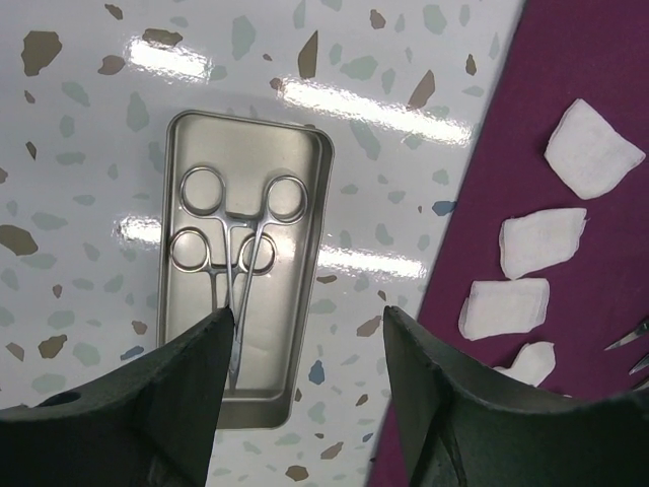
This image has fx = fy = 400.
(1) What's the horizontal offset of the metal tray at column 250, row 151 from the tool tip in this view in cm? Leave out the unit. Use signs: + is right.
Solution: -3.9
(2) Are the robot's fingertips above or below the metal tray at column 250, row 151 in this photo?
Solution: Below
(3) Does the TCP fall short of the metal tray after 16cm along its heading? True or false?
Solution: False
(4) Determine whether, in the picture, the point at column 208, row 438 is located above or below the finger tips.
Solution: Below
